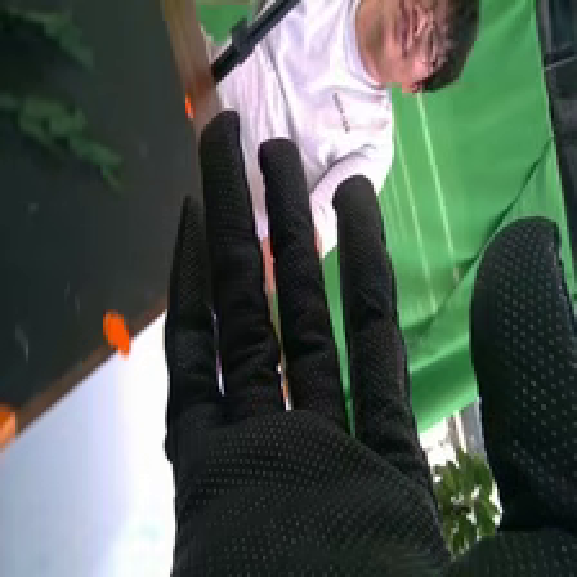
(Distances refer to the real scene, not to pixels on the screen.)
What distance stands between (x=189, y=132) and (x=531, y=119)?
143.9 cm

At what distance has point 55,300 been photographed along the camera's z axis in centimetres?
17.2

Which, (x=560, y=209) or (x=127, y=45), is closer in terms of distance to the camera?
(x=127, y=45)

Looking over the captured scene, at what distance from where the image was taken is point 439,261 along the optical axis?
144.7 cm

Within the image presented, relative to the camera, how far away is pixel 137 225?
0.828 ft

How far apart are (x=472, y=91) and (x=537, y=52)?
223mm

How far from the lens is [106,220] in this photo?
0.221 m

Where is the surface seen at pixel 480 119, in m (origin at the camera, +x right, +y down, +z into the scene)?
(0.828, -0.411, 1.263)

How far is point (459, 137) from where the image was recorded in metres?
1.302

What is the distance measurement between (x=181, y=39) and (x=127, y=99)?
0.176 metres

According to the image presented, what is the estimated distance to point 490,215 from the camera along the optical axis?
4.420 ft

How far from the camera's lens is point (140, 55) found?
310mm

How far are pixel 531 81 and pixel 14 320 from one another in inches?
62.86

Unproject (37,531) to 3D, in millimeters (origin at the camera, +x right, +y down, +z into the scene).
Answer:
(-124, 68, 141)

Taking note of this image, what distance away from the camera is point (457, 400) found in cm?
155.9

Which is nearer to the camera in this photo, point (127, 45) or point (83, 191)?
point (83, 191)

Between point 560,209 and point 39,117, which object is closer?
point 39,117

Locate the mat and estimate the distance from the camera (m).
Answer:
(78,245), 0.194 m
